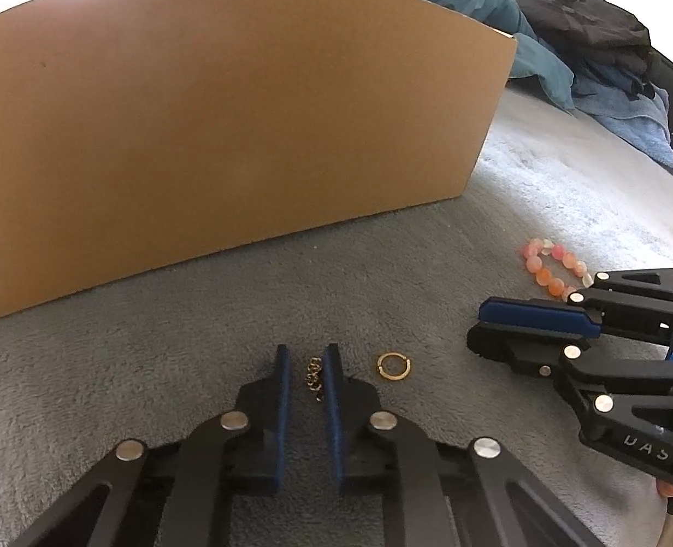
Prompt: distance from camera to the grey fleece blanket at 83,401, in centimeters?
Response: I'd estimate 8.0 cm.

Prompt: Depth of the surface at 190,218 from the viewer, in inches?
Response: 4.6 in from the camera.

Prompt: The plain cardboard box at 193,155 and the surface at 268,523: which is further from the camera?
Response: It's the plain cardboard box at 193,155.

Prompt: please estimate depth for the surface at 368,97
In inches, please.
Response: I'd estimate 4.6 in.

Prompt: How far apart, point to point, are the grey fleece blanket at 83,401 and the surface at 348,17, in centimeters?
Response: Estimated: 15.3 cm.

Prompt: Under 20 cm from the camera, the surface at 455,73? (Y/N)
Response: Y

